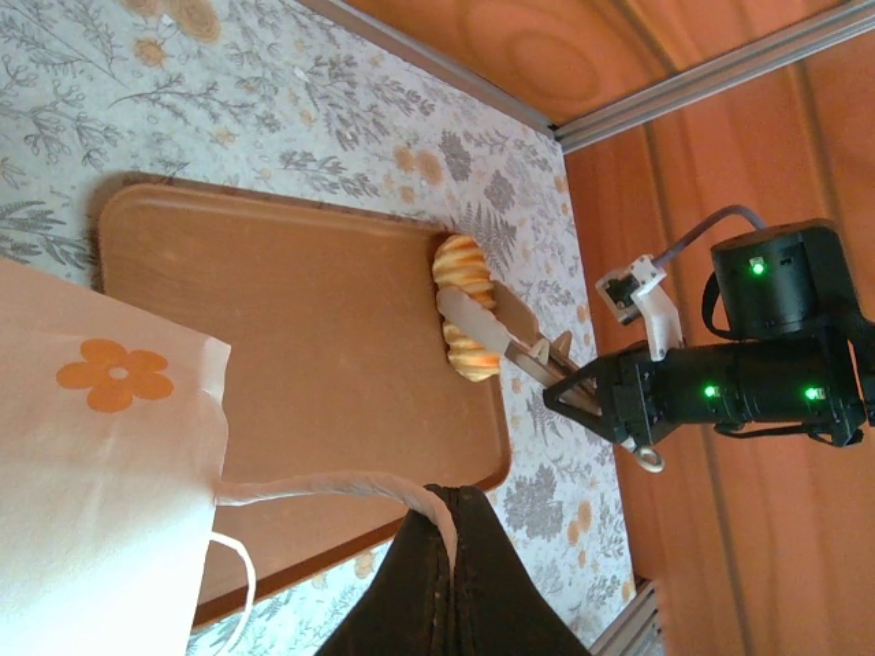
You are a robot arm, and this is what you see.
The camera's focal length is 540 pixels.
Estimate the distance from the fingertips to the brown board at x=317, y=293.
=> From the end effector fingertips to the brown board at x=317, y=293 it is 35.0 centimetres.
